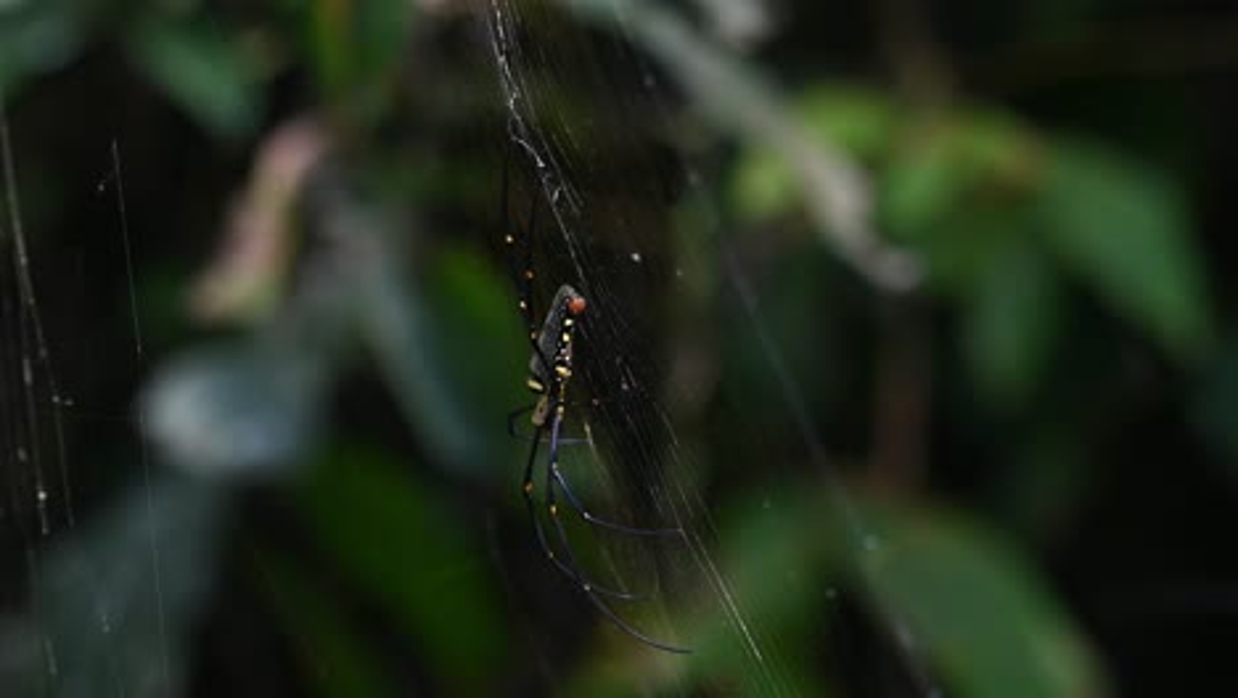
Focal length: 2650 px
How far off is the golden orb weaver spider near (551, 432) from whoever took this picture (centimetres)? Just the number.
73.5

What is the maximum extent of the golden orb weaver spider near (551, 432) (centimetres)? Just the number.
13.0

